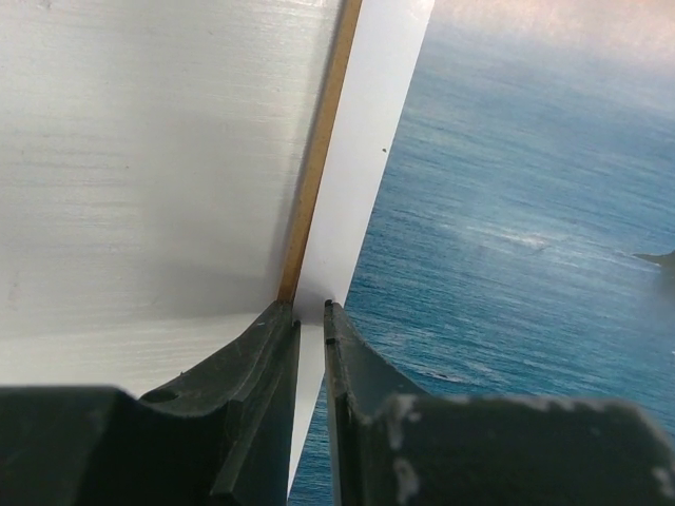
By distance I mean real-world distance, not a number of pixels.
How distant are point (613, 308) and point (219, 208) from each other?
0.160 metres

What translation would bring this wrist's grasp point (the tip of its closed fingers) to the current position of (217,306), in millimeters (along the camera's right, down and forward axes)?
(-29, -1, -2)

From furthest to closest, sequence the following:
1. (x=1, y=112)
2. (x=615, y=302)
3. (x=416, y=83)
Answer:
(x=615, y=302) → (x=416, y=83) → (x=1, y=112)

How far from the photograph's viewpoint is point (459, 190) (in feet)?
0.482

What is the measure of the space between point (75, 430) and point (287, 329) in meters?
0.091

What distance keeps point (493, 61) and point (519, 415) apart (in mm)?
120

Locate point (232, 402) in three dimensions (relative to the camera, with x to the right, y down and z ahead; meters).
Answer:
(-0.016, 0.022, 0.067)

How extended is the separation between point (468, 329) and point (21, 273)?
15.1cm

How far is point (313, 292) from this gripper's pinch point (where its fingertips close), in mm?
6

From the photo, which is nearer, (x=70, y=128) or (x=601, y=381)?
(x=70, y=128)

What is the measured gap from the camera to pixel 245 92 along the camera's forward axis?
0.385 feet

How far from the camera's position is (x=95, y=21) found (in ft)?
0.332

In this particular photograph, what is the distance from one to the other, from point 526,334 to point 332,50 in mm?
134

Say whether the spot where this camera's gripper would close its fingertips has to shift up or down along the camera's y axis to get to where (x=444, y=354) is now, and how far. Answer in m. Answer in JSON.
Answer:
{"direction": "down", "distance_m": 0.021}

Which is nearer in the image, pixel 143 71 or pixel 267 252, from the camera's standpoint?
pixel 143 71

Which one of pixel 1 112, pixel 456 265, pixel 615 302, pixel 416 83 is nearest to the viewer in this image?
pixel 1 112

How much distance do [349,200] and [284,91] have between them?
0.118 feet

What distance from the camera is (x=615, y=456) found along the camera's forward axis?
0.100 ft

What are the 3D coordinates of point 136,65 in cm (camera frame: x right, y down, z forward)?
(-4.8, -4.5, 10.8)

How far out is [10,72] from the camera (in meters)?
0.102

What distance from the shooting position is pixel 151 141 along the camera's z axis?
116 mm

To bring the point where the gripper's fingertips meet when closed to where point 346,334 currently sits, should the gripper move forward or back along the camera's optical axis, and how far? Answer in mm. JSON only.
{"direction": "back", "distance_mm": 40}

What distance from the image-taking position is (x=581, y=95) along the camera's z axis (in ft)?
0.465

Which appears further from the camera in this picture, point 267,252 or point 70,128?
point 267,252

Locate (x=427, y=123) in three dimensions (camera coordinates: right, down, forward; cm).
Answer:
(2.6, -3.7, 13.2)

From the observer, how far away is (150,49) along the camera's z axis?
107mm

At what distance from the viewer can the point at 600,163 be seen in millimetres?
157
